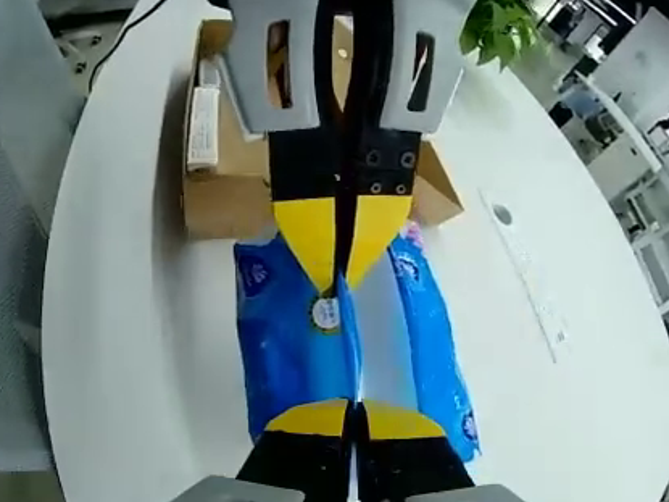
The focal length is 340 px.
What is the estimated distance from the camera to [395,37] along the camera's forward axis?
88 millimetres

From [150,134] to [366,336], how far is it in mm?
353

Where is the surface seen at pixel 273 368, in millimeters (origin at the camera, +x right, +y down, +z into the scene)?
(-27, 52, 142)

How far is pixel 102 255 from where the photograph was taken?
0.854ft

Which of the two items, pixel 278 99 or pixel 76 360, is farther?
pixel 76 360

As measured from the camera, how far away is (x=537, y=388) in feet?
1.149

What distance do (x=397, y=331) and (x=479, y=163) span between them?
19.78 inches

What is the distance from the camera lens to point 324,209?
11.2 cm

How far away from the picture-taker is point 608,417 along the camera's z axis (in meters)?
0.365

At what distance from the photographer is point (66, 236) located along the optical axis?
0.253m

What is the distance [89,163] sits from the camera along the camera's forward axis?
0.296m

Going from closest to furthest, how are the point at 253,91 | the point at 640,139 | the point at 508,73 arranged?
the point at 253,91 < the point at 508,73 < the point at 640,139

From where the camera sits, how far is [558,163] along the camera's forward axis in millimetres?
719

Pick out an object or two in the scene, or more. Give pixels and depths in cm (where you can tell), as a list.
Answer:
- open brown cardboard shoe box (226,173)
- pack (282,344): 14.4 cm
- socket plate (532,294): 42.9 cm
- green plant (500,12): 48.4 cm

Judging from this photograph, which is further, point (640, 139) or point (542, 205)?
point (640, 139)

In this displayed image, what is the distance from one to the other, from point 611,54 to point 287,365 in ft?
19.539

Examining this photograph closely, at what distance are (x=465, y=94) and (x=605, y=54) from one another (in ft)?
17.831

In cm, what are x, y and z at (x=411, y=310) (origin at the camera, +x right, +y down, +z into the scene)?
(3.4, 2.6, 14.5)
